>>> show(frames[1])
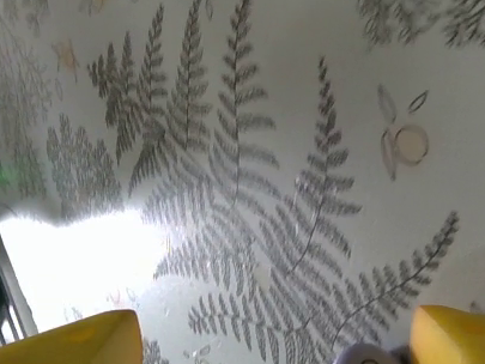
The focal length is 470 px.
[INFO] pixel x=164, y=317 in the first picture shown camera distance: 17.1 centimetres.
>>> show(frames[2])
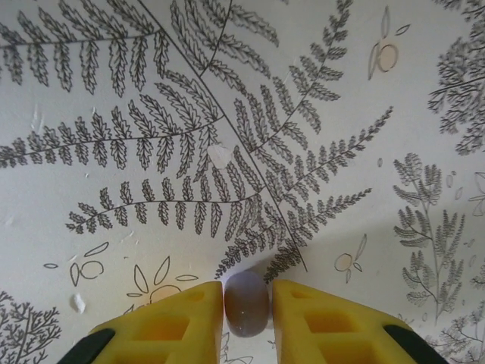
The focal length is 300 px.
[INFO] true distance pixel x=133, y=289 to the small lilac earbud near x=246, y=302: 3.4 centimetres.
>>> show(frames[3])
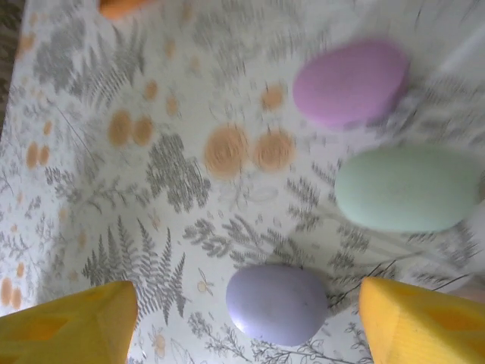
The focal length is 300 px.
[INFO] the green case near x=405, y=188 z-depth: 13.3 centimetres.
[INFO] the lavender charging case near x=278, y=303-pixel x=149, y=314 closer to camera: The lavender charging case near x=278, y=303.
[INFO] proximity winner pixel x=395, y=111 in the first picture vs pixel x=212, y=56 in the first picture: Pixel x=395, y=111 in the first picture.
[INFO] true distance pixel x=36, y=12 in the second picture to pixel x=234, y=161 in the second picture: 5.4 centimetres.
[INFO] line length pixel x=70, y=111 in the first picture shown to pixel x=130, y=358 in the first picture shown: 13.5 centimetres.
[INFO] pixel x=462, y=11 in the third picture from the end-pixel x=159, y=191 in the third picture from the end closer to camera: Pixel x=462, y=11 in the third picture from the end.
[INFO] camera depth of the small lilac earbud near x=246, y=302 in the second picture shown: 9.1 centimetres.
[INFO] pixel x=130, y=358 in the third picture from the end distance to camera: 9.1 centimetres.
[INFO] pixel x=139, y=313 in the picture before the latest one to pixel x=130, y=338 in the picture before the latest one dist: 1.0 centimetres.
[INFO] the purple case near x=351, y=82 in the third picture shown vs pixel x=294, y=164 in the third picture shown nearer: The purple case near x=351, y=82 in the third picture shown.
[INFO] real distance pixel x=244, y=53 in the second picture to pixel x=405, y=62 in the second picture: 5.2 centimetres.
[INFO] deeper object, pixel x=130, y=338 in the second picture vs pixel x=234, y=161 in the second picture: Pixel x=234, y=161 in the second picture.
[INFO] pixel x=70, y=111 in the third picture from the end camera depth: 19.9 centimetres.
